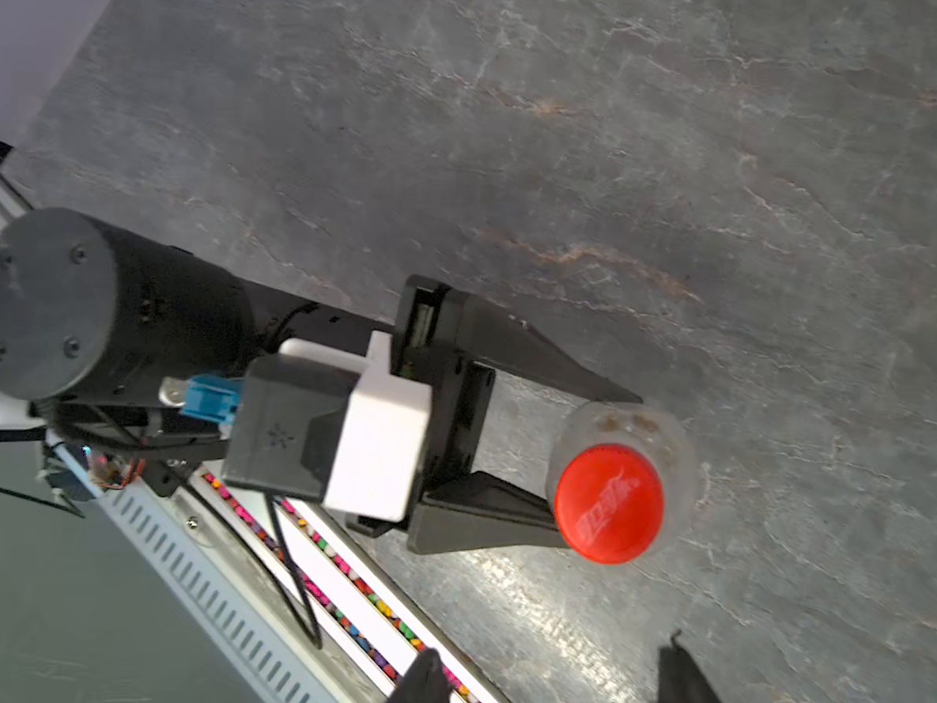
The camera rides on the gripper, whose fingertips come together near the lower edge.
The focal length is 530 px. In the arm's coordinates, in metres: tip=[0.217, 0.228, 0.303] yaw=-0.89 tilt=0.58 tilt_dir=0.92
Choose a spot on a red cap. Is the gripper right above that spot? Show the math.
Red cap: at (609, 503)
Spot straight below the gripper: (612, 497)
Error right in the image: about 0.009 m
Error up in the image: about 0.025 m
Image right, in the arm's axes = (cos(yaw), sin(yaw)) = (cos(-0.89), sin(-0.89)) = (0.629, -0.777)
Image up, in the arm's axes = (-sin(yaw), cos(yaw)) = (0.777, 0.629)
Move = error right * image right + error up * image up = 0.009 * (0.629, -0.777) + 0.025 * (0.777, 0.629) = (0.025, 0.009) m
Target = tip + move = (0.217, 0.228) + (0.025, 0.009) = (0.242, 0.237) m
Length of the move = sqrt(0.025^2 + 0.009^2) = 0.027 m
Lined up (within 0.02 m)? 0.027 >= 0.02, so no
